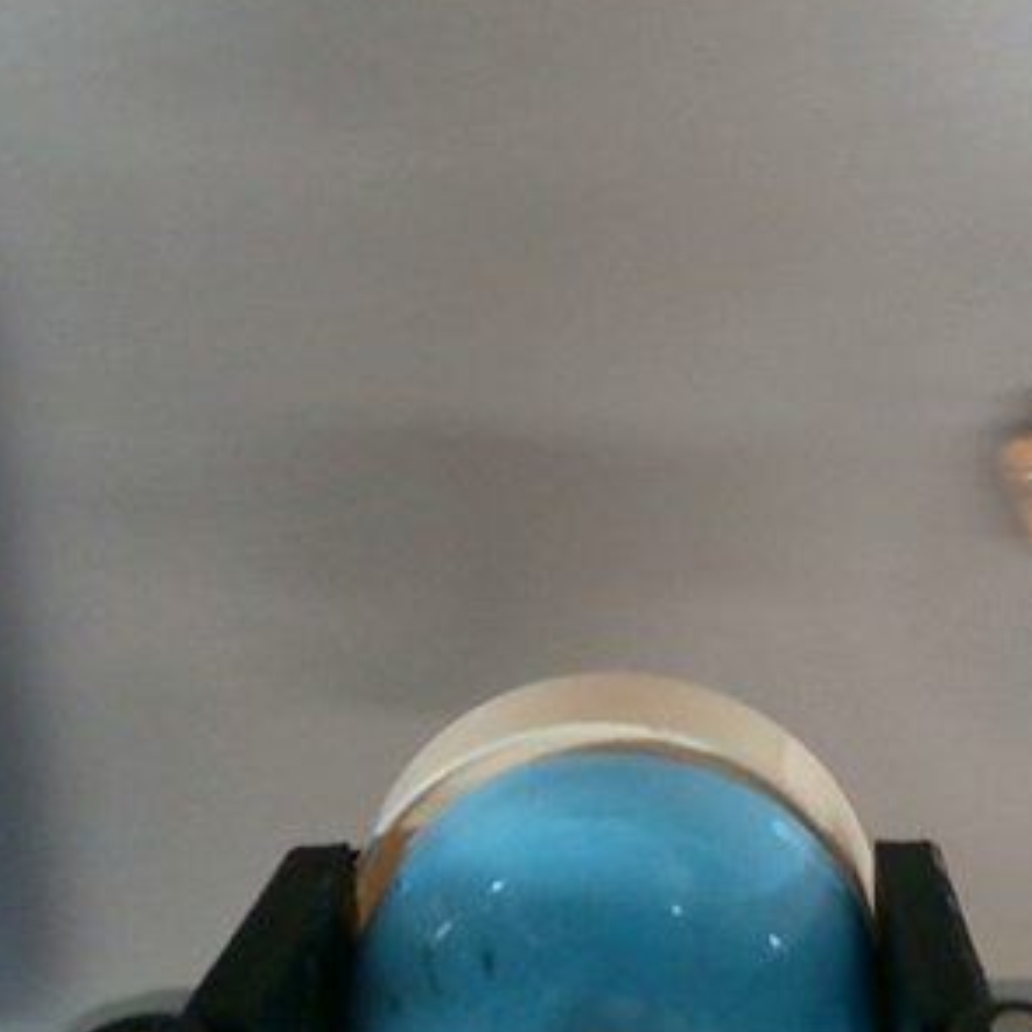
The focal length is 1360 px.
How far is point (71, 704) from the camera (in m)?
0.30
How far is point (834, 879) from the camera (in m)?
0.14
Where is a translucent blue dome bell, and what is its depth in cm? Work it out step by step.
Pixel: (617, 998)
Edges: (362, 960), (869, 960)
Size in the image = 869 - 362 = 507 px
Actual size ~ 5.3 cm
Distance = focal length * actual size / size in the image = 1360 * 5.3 / 507 = 14.2 cm
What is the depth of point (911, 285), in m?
0.26
